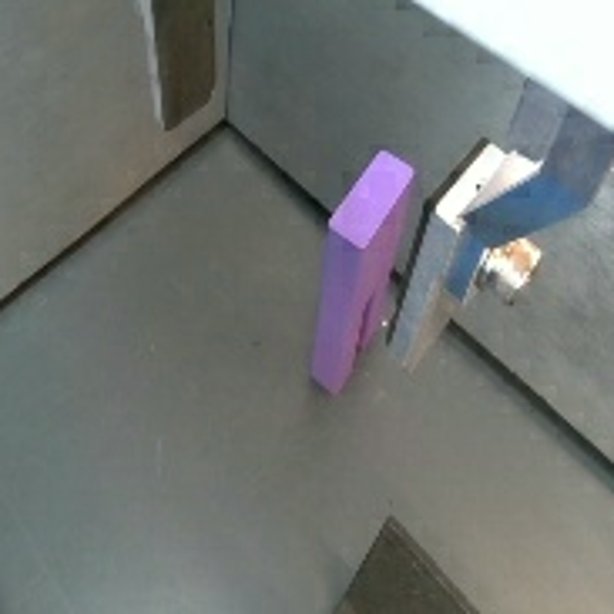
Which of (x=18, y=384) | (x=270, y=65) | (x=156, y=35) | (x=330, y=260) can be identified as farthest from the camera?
(x=270, y=65)

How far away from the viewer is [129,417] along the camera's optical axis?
1.000ft

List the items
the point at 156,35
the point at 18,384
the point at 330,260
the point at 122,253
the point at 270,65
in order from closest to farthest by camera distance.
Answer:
the point at 156,35, the point at 330,260, the point at 18,384, the point at 122,253, the point at 270,65

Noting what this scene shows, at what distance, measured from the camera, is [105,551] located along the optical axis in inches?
10.55

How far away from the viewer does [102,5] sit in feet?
1.172

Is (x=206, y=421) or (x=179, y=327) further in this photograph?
(x=179, y=327)

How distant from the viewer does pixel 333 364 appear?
0.308 metres

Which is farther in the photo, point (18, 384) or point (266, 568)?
point (18, 384)

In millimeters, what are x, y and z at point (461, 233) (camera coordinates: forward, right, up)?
(112, 31, 11)

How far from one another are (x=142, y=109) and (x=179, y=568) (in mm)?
247

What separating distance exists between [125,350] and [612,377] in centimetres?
28.5

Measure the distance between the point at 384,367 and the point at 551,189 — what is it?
0.242 meters

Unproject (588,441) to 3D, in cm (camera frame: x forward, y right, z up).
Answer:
(32.6, 16.5, -5.9)

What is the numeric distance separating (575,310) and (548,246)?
3.1 centimetres

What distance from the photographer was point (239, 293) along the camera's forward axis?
1.164ft

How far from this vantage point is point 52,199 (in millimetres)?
343

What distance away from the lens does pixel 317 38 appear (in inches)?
15.46

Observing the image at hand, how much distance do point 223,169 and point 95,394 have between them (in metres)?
0.169

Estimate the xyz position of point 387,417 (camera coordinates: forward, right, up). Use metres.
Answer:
(0.321, 0.047, -0.050)

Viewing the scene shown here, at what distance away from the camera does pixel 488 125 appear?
0.340 meters

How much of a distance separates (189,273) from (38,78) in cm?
14.0

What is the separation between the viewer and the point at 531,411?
1.091 feet

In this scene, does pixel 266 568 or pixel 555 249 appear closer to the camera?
pixel 266 568
